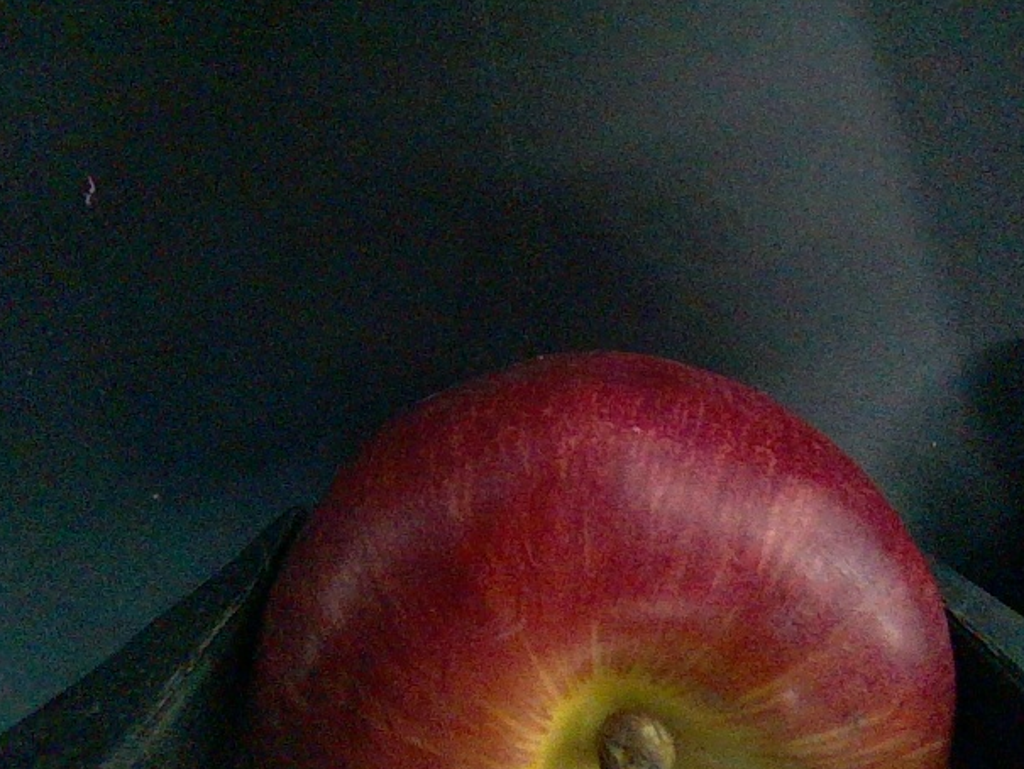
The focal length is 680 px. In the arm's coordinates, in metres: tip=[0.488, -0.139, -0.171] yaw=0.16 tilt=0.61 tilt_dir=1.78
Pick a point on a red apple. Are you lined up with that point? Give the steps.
Red apple: at (608, 510)
Going straight down, the gripper lands at: (576, 533)
Offset right in the picture ≈ 0.001 m
Offset up in the picture ≈ 0.007 m
Picture right, in the arm's axes = (cos(yaw), sin(yaw)) = (cos(0.16), sin(0.16)) = (0.987, 0.159)
Picture up, in the arm's axes = (-sin(yaw), cos(yaw)) = (-0.159, 0.987)
Move = offset right × picture right + offset up × picture up = 0.001 × (0.987, 0.159) + 0.007 × (-0.159, 0.987) = (0.000, 0.007) m
Target = tip + move = (0.488, -0.139) + (0.000, 0.007) = (0.488, -0.132) m
Distance to move = √(0.000² + 0.007²) = 0.007 m
Lined up (within 0.02 m)? 0.007 < 0.02, so yes
